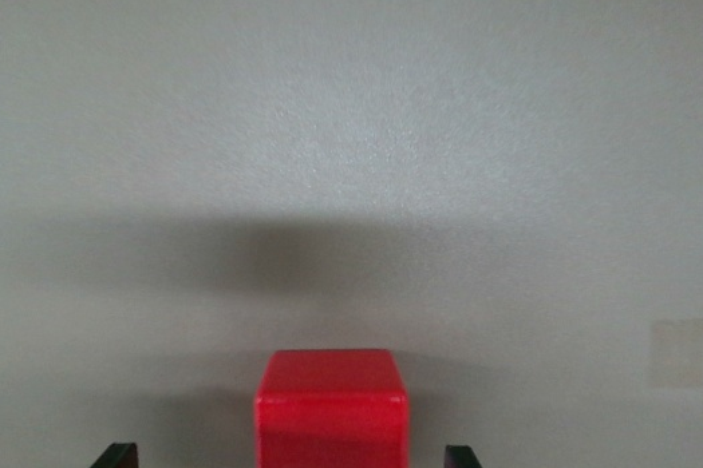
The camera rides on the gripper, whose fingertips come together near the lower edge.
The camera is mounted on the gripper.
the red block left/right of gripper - Right.
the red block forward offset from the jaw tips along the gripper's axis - 12 mm.
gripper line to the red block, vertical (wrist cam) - Up by 11 mm.
